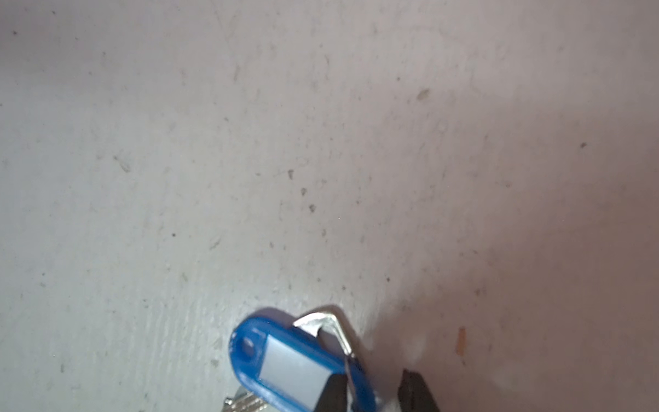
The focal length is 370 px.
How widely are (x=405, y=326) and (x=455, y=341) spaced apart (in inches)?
0.54

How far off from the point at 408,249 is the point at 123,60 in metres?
0.109

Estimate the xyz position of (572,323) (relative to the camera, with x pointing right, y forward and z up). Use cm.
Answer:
(6.0, 8.5, -2.7)

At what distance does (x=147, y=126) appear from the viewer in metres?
0.126

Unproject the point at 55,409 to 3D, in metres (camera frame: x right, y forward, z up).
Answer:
(-0.103, 0.157, -0.072)

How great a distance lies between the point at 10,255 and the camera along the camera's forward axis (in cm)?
15.7

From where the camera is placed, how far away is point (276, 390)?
117 millimetres

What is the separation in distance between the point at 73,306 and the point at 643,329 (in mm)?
180

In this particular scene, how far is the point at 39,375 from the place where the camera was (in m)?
0.159

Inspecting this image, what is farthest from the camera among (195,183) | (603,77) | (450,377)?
(195,183)

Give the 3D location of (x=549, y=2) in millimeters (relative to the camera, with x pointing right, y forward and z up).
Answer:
(52, 79, 45)

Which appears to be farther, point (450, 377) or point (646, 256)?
point (450, 377)

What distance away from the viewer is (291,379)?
4.51 inches

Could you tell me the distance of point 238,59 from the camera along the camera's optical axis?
0.365ft

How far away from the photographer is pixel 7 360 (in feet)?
0.541

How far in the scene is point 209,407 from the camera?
5.10 inches

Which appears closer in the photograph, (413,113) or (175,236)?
(413,113)

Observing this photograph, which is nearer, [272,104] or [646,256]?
[646,256]

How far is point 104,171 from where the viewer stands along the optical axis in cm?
13.5

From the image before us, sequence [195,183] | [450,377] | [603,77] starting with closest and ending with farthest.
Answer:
1. [603,77]
2. [450,377]
3. [195,183]

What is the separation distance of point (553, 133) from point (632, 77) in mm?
20

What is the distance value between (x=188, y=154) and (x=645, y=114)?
125mm

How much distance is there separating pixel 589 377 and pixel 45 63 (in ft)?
0.634
